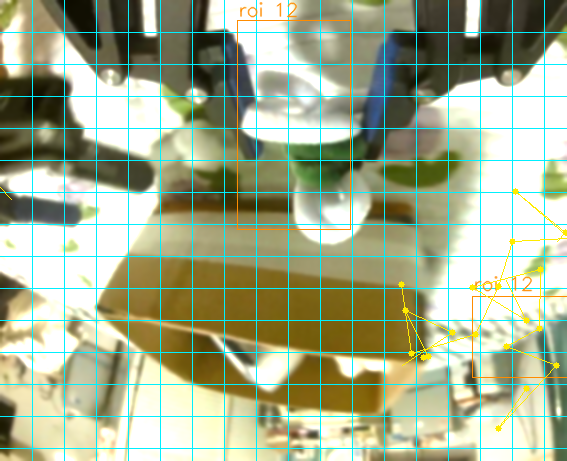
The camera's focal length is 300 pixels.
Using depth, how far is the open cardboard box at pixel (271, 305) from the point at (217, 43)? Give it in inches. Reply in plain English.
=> The open cardboard box at pixel (271, 305) and the point at (217, 43) are 4.7 in apart.
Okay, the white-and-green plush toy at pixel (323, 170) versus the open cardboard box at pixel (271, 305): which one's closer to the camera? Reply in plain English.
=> Depth-wise, of the white-and-green plush toy at pixel (323, 170) and the open cardboard box at pixel (271, 305), the nearer is the white-and-green plush toy.
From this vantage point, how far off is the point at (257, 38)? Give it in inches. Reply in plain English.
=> Seen from the camera, the point at (257, 38) lies at a depth of 5.1 in.
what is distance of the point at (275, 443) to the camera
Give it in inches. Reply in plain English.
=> The camera is separated from the point at (275, 443) by 76.0 in.
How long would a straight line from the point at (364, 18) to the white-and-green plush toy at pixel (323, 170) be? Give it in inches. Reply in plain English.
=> The point at (364, 18) and the white-and-green plush toy at pixel (323, 170) are 3.3 in apart.
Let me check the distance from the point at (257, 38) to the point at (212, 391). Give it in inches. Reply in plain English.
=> The distance from the point at (257, 38) to the point at (212, 391) is 99.6 in.
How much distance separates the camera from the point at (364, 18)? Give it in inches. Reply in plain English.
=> The point at (364, 18) sits 4.5 in from the camera.
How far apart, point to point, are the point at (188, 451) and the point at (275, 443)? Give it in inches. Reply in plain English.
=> The distance from the point at (188, 451) to the point at (275, 443) is 27.5 in.
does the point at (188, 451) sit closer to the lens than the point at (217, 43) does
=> no
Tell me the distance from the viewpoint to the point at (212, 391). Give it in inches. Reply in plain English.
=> Looking through the camera, the point at (212, 391) is about 84.3 in away.
